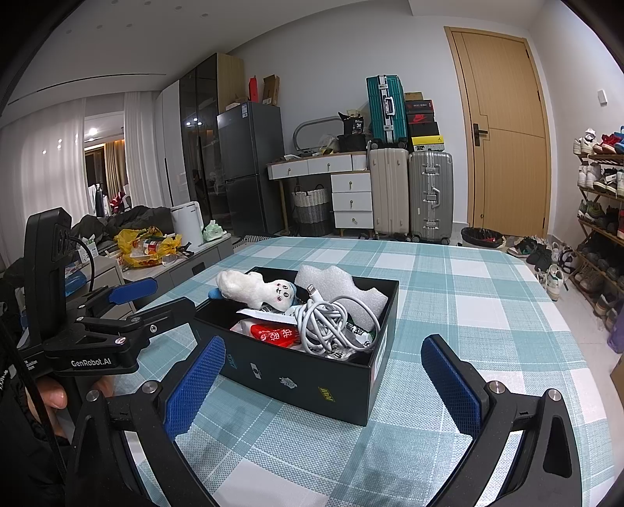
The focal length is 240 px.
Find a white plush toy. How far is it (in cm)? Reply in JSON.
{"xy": [248, 289], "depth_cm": 22.6}
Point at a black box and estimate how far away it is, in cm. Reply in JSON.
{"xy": [336, 389], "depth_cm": 15.2}
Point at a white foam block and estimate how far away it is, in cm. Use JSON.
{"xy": [332, 282], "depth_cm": 23.0}
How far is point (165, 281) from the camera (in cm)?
82.4
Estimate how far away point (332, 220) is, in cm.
222.9
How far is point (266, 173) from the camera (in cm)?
221.3
